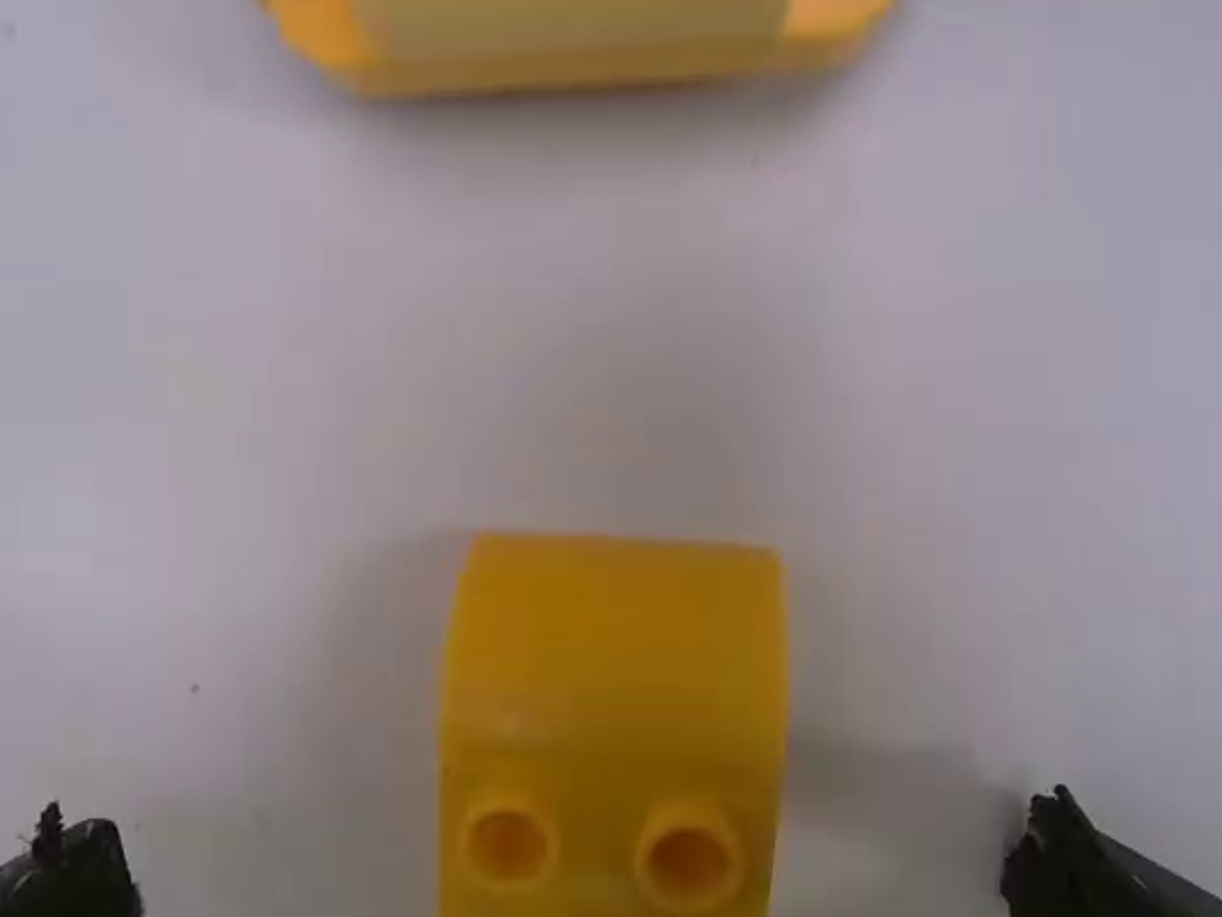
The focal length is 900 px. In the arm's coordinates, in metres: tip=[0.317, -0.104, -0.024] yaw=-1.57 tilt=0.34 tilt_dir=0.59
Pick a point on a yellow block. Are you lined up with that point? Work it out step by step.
Yellow block: at (615, 787)
Spot straight below the gripper: (558, 869)
Offset right in the image ≈ 0.008 m
Offset up in the image ≈ 0.015 m
Image right, in the arm's axes = (cos(yaw), sin(yaw)) = (cos(-1.57), sin(-1.57)) = (0.001, -1.000)
Image up, in the arm's axes = (-sin(yaw), cos(yaw)) = (1.000, 0.001)
Move = offset right × image right + offset up × image up = 0.008 × (0.001, -1.000) + 0.015 × (1.000, 0.001) = (0.015, -0.008) m
Target = tip + move = (0.317, -0.104) + (0.015, -0.008) = (0.332, -0.112) m
Length of the move = √(0.015² + (-0.008)²) = 0.017 m
Lined up (within 0.02 m)? 0.017 < 0.02, so yes
